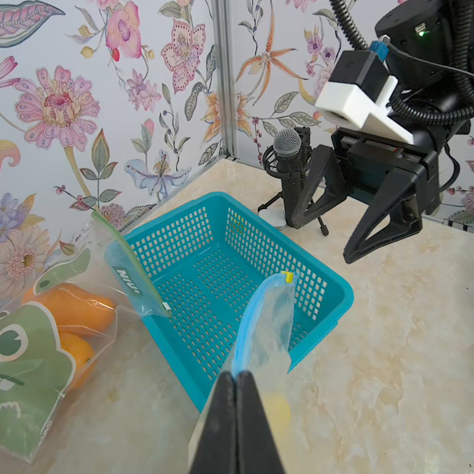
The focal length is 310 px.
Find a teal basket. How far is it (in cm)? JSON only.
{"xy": [208, 250], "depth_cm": 66.4}
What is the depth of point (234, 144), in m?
1.047
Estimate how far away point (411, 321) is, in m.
0.527
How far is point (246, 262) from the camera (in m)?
0.629
